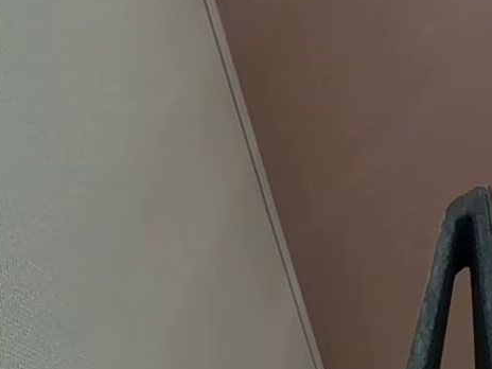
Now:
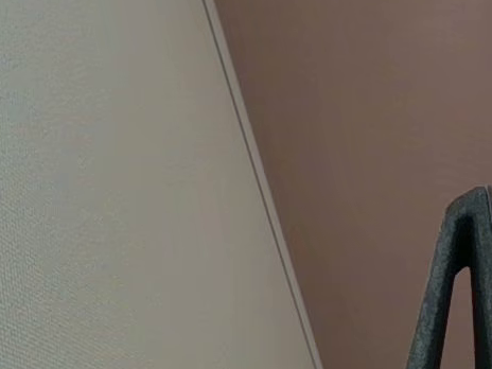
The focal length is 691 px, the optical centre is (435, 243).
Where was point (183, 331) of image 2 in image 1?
[183, 329]
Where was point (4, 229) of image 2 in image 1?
[1, 226]
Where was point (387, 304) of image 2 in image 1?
[387, 302]
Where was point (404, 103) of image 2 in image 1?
[404, 100]
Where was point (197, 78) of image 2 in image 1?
[196, 74]
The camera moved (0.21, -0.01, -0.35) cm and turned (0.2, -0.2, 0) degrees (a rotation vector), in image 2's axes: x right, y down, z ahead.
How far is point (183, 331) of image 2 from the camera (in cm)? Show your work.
Match in image 1: (183, 329)
Lens distortion: small
With the camera's turn undone = (183, 329) rotated by (-0.2, 0.2, 0) degrees = (186, 331)
Parallax in x = 186 − 183 = 3 px, too small to triangulate
Depth ≈ 36.6 cm
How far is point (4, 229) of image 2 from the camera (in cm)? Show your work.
Match in image 1: (1, 226)
Lens distortion: small
With the camera's turn undone = (1, 226) rotated by (-0.2, 0.2, 0) degrees = (4, 228)
Parallax in y = 228 − 229 = -1 px, too small to triangulate
Depth ≈ 23.3 cm
